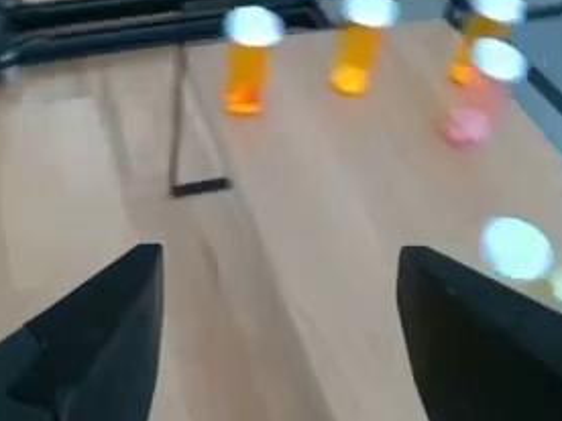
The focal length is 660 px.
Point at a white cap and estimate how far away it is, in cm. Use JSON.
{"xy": [514, 245], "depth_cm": 26.5}
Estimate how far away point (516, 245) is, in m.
0.265
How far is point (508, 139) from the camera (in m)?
0.394
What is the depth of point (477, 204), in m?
0.359
